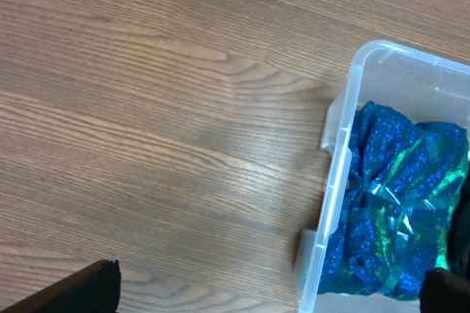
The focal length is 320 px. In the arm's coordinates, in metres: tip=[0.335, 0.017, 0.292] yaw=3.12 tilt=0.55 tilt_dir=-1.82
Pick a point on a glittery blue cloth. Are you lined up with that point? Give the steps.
Glittery blue cloth: pixel (386, 245)
Going straight down, the gripper lands at: (239, 211)
Error right in the picture: about 0.148 m
Error up in the picture: about -0.030 m
Picture right, in the arm's axes = (cos(yaw), sin(yaw)) = (cos(3.12), sin(3.12)) = (-1.000, 0.022)
Picture up, in the arm's axes = (-sin(yaw), cos(yaw)) = (-0.022, -1.000)
Move = error right * picture right + error up * picture up = 0.148 * (-1.000, 0.022) + (-0.030) * (-0.022, -1.000) = (-0.147, 0.033) m
Goal = tip + move = (0.335, 0.017) + (-0.147, 0.033) = (0.188, 0.050) m
Length of the move = sqrt((-0.147)^2 + 0.033^2) = 0.151 m
Lined up (within 0.02 m)? 0.151 >= 0.02, so no
